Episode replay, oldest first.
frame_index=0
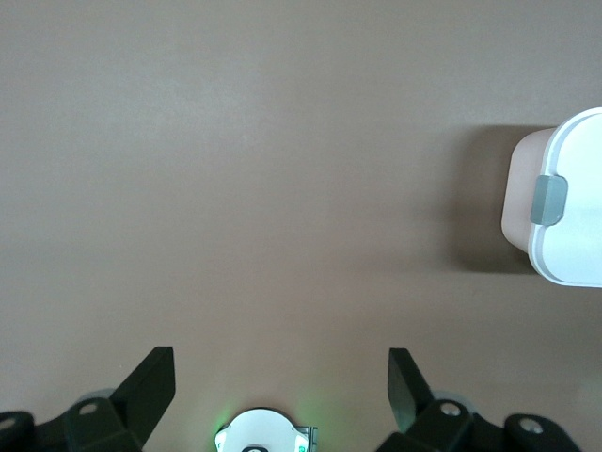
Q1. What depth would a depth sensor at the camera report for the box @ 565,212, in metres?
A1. The camera is 0.479 metres from the box @ 565,212.

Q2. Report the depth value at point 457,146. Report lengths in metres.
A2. Roughly 0.613 metres from the viewpoint.

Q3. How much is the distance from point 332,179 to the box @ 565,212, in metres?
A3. My estimate is 0.339 metres.

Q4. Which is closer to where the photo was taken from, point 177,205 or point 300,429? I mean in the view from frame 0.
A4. Point 177,205, by the look of it.

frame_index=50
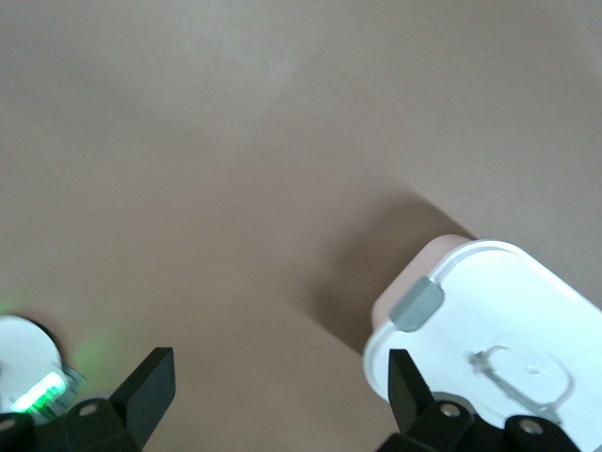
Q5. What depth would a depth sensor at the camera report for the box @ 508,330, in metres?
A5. Approximately 0.417 metres.

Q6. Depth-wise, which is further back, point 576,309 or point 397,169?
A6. Point 397,169 is farther.

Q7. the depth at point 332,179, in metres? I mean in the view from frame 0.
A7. Looks like 0.628 metres.

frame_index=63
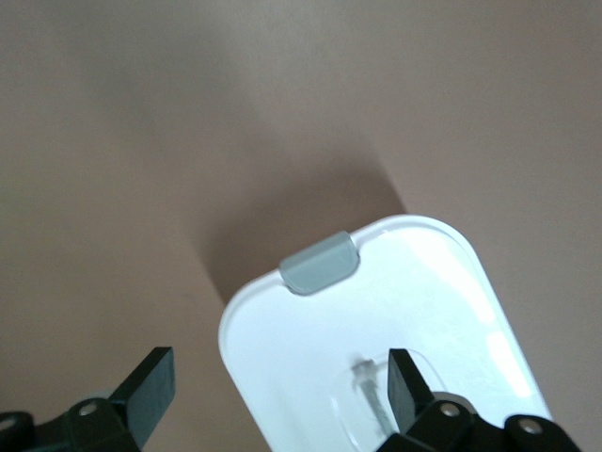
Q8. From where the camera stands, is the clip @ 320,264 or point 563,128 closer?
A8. Pretty sure it's the clip @ 320,264.

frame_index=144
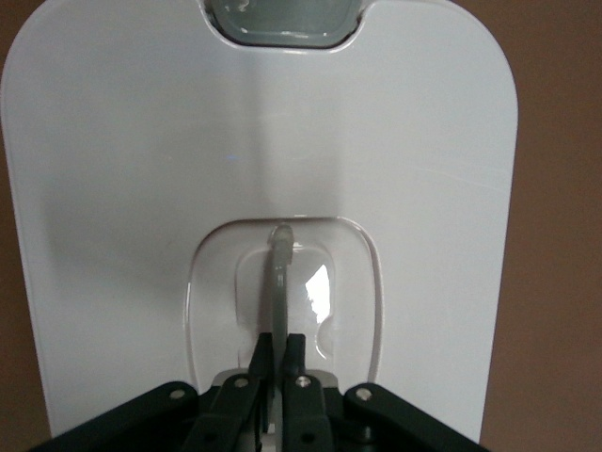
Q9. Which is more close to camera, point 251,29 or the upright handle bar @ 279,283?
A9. Point 251,29 is nearer.

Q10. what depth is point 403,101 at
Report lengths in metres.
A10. Approximately 0.165 metres.

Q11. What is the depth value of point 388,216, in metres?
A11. 0.178 metres, roughly.

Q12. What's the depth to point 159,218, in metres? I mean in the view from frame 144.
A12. Around 0.162 metres.

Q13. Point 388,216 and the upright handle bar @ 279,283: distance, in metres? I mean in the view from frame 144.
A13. roughly 0.062 metres

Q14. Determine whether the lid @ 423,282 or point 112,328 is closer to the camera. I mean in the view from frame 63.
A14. It looks like the lid @ 423,282 is nearer.

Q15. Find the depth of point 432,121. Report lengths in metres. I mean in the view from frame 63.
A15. Roughly 0.427 metres from the viewpoint.

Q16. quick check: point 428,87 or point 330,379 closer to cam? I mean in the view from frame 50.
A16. Point 428,87 is nearer the lens.

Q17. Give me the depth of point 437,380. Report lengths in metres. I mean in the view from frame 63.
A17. Roughly 0.317 metres.

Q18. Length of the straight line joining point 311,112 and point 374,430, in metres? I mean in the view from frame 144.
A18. Approximately 0.124 metres.

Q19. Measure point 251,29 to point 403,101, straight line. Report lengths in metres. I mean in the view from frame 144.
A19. Around 0.072 metres.

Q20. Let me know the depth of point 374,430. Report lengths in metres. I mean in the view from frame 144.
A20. Close to 0.101 metres.

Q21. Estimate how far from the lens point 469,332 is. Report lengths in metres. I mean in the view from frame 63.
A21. Maybe 0.308 metres.

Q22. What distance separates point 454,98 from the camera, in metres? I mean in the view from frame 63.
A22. Point 454,98 sits about 0.422 metres away.

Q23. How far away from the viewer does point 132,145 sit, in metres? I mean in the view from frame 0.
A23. About 0.620 metres.

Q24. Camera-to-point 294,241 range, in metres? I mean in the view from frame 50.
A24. The depth is 0.563 metres.

